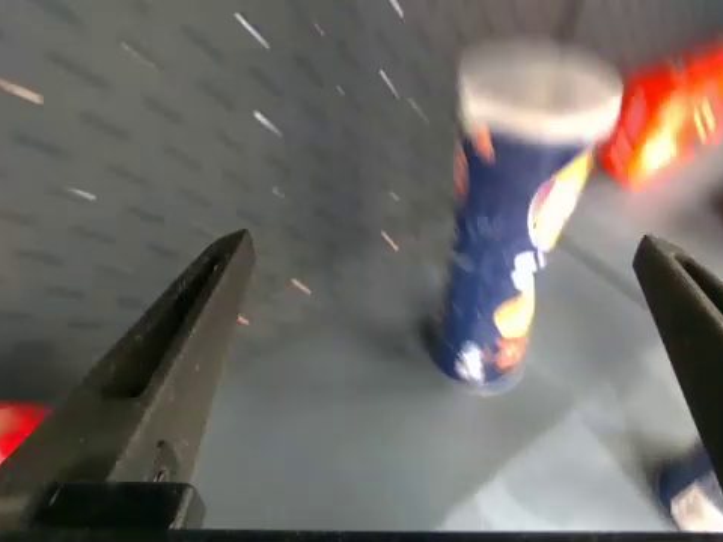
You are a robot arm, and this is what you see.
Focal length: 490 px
Need the farther of pixel (57, 26) and pixel (618, 312) from the camera. Answer in a sentence.
Answer:
Checking pixel (57, 26) against pixel (618, 312), the farther from the camera turns out to be pixel (618, 312).
How much distance separates the camera from pixel (499, 322)? (in inches) Answer in a sentence.
Answer:
In camera coordinates, pixel (499, 322) has a depth of 11.5 inches.
Checking: how far is pixel (137, 142) from my camera right now? (in inches) Answer in a sentence.
Answer:
The photo places pixel (137, 142) at a depth of 9.4 inches.
Range to pixel (115, 384)? (in inches) Answer in a sentence.
Answer:
The estimated depth of pixel (115, 384) from the camera is 3.4 inches.
I'm wondering how far pixel (137, 142) is from pixel (115, 384). (in inches) Answer in a sentence.
Answer:
The direct distance between pixel (115, 384) and pixel (137, 142) works out to 7.2 inches.
Figure out whether pixel (360, 164) or pixel (552, 145) is nearer the camera. Answer in a sentence.
Answer:
Comparing how far pixel (552, 145) and pixel (360, 164) are from the camera, the nearer is pixel (552, 145).
From pixel (57, 26), how far is pixel (618, 312)? (in inches) Answer in a sentence.
Answer:
The 3D distance between pixel (57, 26) and pixel (618, 312) comes to 15.7 inches.
Estimate how far pixel (499, 322) lies from pixel (360, 164) in the physical scene. (in inches) Answer in a sentence.
Answer:
The 3D distance between pixel (360, 164) and pixel (499, 322) comes to 5.3 inches.
